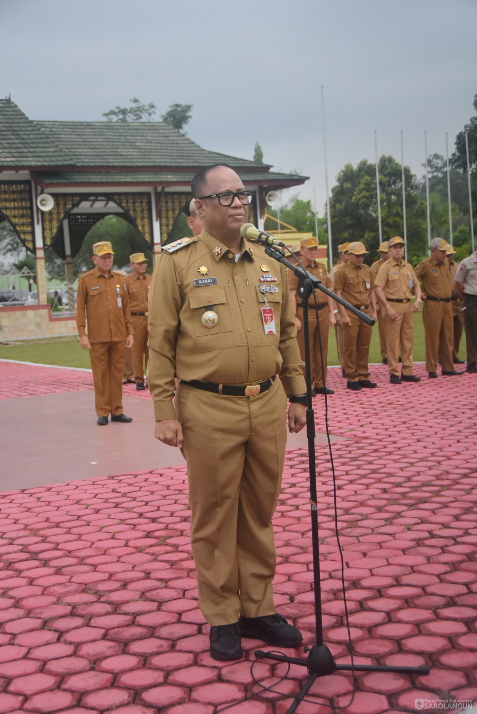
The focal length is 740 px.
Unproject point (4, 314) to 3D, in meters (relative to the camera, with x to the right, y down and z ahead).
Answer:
(-8.11, -1.48, 25.48)

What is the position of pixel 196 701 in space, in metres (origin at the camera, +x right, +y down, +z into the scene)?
(-0.16, 1.28, 2.74)

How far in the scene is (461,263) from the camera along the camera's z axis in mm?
11672

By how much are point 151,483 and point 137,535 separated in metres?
1.25

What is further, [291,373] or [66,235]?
[66,235]

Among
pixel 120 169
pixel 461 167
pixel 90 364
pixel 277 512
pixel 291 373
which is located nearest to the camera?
pixel 291 373

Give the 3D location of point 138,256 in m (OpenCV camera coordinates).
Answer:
(-1.62, -1.62, 11.91)

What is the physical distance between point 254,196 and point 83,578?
26.2 m

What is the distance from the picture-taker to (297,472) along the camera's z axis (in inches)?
239

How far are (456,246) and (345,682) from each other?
44.9 metres

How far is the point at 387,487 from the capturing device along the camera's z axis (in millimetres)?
5434

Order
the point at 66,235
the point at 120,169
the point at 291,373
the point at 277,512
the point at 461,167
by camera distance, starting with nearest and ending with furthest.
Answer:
the point at 291,373 → the point at 277,512 → the point at 120,169 → the point at 66,235 → the point at 461,167

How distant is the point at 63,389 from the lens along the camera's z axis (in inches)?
478

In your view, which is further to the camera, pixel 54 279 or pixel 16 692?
pixel 54 279

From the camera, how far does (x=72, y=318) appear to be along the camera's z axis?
2692 centimetres

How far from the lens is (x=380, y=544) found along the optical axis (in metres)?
4.29

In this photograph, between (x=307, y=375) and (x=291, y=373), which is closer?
(x=307, y=375)

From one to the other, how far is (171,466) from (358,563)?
2.78m

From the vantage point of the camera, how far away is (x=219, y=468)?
3051 mm

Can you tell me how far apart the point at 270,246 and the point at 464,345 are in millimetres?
12466

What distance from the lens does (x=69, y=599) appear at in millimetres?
3766

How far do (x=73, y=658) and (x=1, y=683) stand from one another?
31 centimetres

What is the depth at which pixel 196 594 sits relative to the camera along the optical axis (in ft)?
12.3
